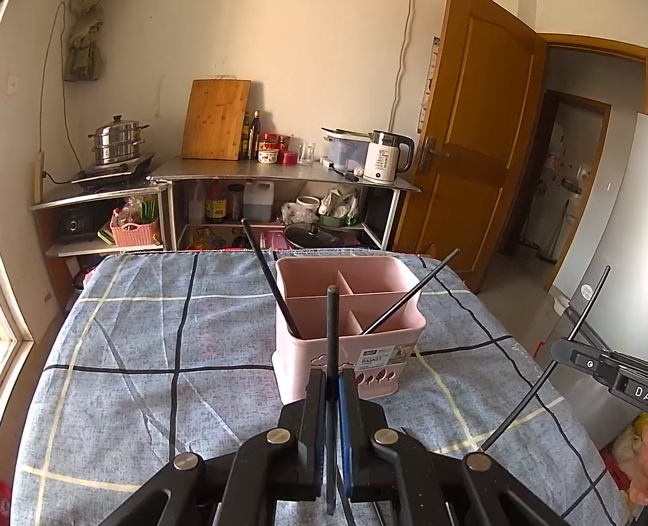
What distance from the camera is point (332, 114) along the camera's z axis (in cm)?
152.2

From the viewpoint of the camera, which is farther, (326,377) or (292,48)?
(292,48)

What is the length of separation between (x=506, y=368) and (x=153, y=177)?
1283 millimetres

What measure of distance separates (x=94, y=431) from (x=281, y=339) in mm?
247

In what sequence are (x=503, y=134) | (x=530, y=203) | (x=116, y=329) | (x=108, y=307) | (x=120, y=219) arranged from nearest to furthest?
(x=116, y=329)
(x=108, y=307)
(x=120, y=219)
(x=503, y=134)
(x=530, y=203)

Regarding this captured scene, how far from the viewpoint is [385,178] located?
1291 mm

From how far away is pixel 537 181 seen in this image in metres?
2.604

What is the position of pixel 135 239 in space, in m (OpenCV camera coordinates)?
(-0.818, -0.124, 1.117)

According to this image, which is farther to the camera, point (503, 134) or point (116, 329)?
point (503, 134)

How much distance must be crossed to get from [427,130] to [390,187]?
0.389 m

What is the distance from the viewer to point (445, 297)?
1.817 ft

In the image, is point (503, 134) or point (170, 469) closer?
point (170, 469)

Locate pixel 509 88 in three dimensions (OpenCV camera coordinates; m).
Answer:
(1.015, -1.034, 1.239)

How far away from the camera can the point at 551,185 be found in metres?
2.734

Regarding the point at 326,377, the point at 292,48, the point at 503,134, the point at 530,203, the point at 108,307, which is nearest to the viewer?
the point at 326,377

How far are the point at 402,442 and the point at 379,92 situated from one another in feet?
5.891

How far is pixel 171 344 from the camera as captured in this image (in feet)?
1.153

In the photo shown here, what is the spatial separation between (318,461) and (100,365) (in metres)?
0.376

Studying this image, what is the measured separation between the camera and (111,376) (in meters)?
0.285

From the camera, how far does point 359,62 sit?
4.573ft

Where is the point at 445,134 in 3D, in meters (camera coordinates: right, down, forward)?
(0.607, -0.674, 1.340)

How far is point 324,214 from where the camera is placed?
5.331 feet

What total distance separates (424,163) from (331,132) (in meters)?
0.489
